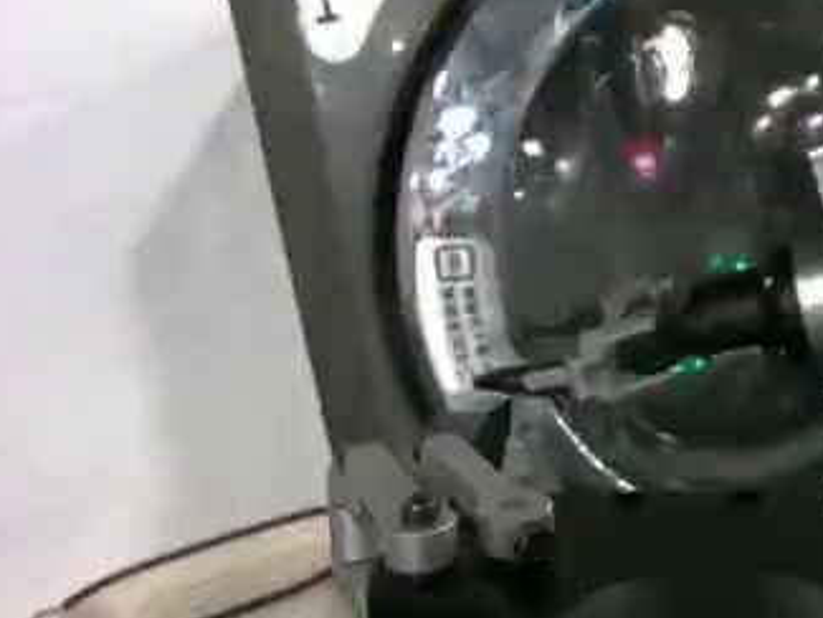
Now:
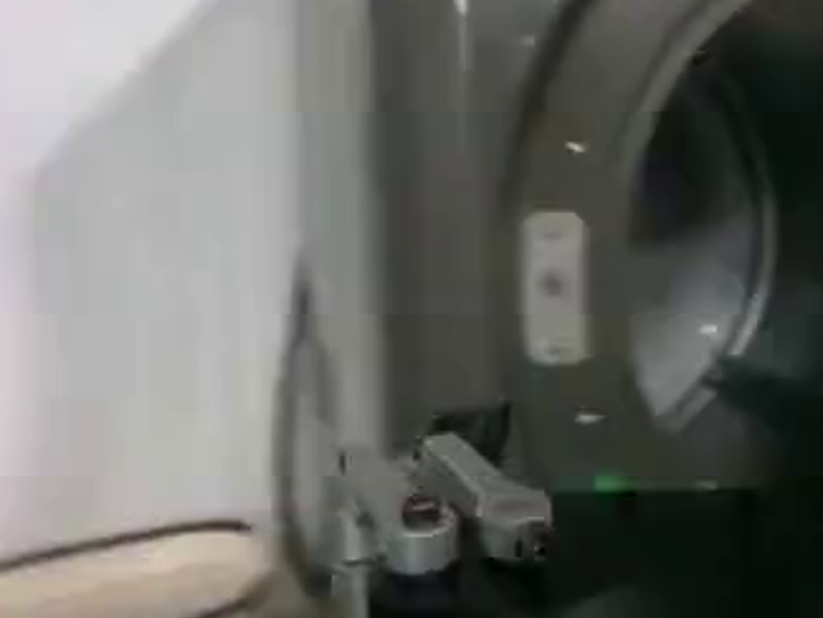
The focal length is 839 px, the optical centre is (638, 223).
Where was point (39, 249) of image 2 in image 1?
[153, 303]
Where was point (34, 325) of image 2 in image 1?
[161, 365]
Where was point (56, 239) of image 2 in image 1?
[164, 292]
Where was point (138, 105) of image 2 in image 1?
[206, 169]
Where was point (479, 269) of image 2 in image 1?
[373, 303]
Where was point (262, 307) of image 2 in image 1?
hidden
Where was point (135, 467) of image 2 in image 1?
[262, 469]
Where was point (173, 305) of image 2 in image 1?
[266, 332]
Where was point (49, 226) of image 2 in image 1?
[157, 283]
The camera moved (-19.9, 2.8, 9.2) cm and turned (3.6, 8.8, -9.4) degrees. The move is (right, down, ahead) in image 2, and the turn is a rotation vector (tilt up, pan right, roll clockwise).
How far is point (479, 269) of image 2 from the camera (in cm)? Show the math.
Same point in image 1: (373, 303)
Lens distortion: small
Corrected for the turn = (373, 303) rotated by (-3.6, -8.8, 9.4) degrees = (206, 305)
Disparity in x = 206 − 479 = -273 px
Pixels from centre = 206 − 638 = -432 px
Depth = (focal length × move right − pixels from centre × move ahead) ÷ disparity = (839 × (-19.9) − (-432) × 9.2) ÷ (-273) = (-16696.1 − (-3974.4)) ÷ (-273) = -12721.7 ÷ (-273) = 46.6 cm
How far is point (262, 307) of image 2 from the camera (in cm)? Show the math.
Same point in image 1: hidden, so can't triangulate
Depth ≈ 127.1 cm
